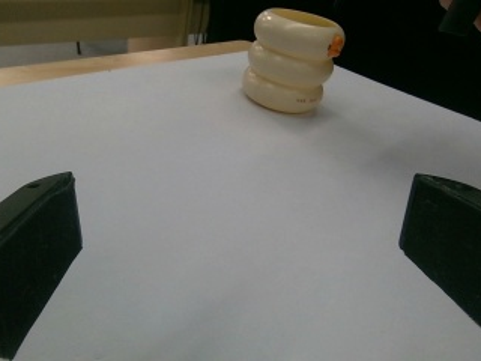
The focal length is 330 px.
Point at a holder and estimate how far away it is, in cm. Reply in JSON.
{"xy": [289, 62], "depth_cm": 35.5}
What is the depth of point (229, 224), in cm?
23.3
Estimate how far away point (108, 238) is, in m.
0.21
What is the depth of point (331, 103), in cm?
44.4
